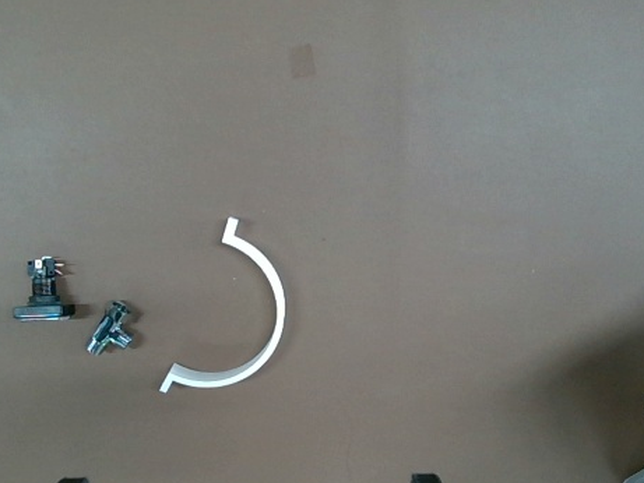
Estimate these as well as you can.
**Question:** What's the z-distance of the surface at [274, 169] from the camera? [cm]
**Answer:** 54.9 cm.

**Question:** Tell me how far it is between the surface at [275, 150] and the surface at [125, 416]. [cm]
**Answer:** 32.8 cm.

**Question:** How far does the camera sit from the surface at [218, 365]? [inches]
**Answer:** 22.2 in.

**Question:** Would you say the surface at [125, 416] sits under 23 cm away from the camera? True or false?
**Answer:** False.

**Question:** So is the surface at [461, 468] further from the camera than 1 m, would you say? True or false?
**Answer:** False.

